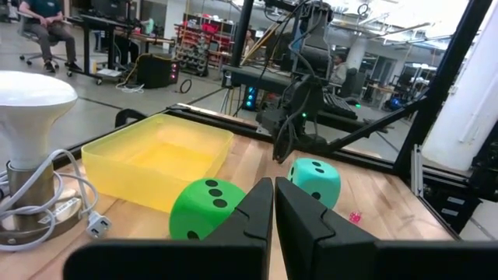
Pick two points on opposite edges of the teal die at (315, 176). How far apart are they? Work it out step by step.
Actual size ~ 9.3 cm
Edges: (294, 162), (339, 193)
Size in pixels = sqrt((339 - 294)**2 + (193 - 162)**2) = 55 px
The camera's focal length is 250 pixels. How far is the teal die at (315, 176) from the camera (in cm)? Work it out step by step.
Distance = focal length * actual size / size in pixels = 250 * 9.3 / 55 = 42.3 cm
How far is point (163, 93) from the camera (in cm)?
452.6
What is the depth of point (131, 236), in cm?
31.3
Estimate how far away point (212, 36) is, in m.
4.898
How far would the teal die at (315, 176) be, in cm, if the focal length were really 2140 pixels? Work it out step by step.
Distance = focal length * actual size / size in pixels = 2140 * 9.3 / 55 = 361.9 cm
